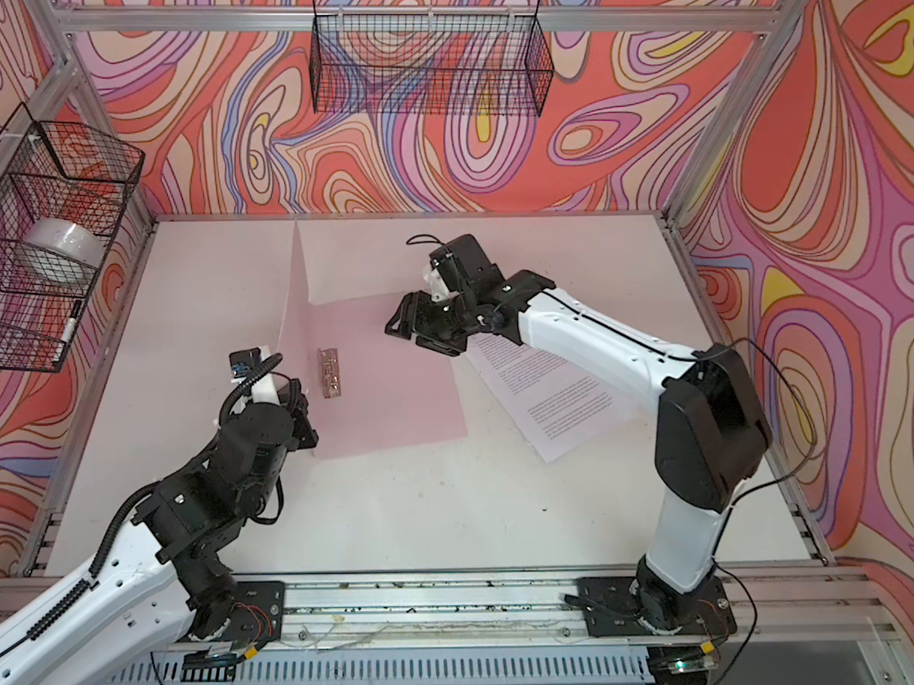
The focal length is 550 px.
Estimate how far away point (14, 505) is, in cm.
81.8
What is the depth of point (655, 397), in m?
0.509
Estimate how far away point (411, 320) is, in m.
0.777
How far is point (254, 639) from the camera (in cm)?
71.6
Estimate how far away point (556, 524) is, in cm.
83.0
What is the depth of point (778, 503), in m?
0.853
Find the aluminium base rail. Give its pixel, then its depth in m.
(509, 628), 0.735 m
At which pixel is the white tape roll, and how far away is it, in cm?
(56, 248), 72.5 cm
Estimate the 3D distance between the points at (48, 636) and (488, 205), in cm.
106.4
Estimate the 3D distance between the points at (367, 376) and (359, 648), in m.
0.398
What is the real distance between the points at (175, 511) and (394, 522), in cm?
39.3
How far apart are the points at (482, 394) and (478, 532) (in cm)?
22.5
